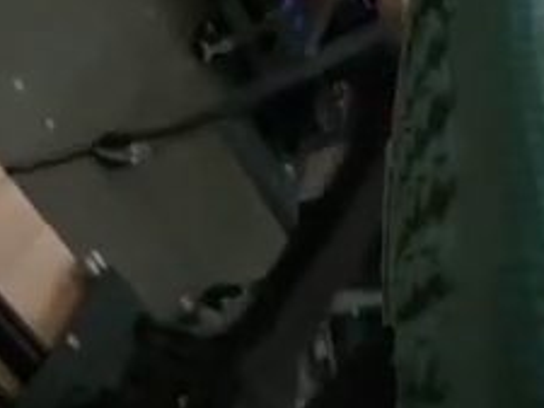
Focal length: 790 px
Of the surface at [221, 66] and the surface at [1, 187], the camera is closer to the surface at [1, 187].
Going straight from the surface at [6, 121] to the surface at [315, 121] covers 3.9 feet.
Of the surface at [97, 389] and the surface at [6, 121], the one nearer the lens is the surface at [97, 389].
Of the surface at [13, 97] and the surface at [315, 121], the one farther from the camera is the surface at [315, 121].
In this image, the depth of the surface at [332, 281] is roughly 1.7 feet.
